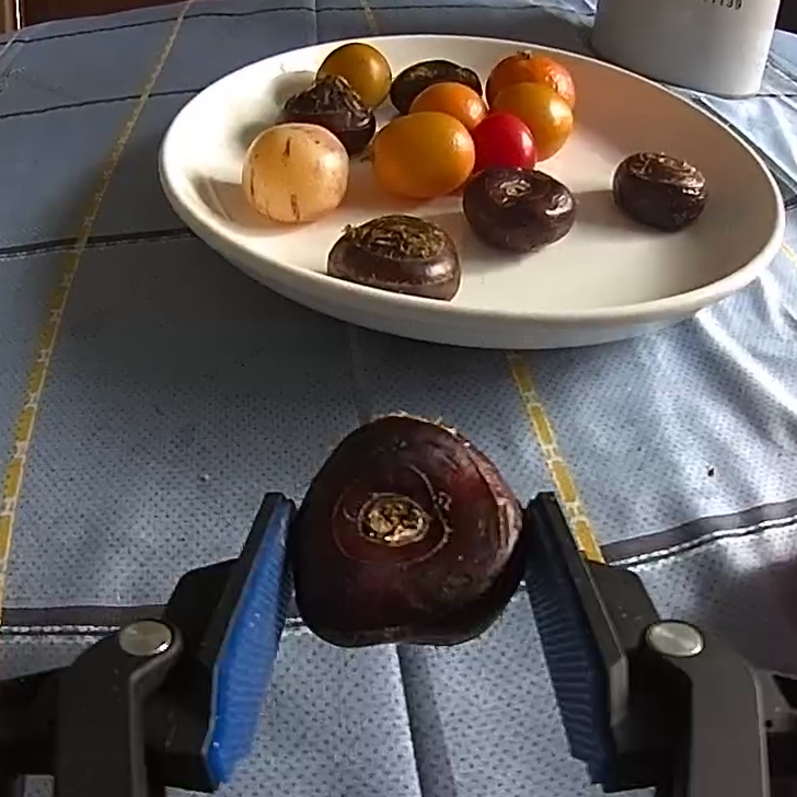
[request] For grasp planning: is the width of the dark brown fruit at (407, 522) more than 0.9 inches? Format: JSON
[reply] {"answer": true}
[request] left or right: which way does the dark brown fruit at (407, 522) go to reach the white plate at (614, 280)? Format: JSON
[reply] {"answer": "right"}
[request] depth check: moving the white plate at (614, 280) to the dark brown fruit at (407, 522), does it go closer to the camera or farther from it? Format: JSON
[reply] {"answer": "closer"}
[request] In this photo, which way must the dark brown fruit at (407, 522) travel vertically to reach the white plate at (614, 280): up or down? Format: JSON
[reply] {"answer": "up"}
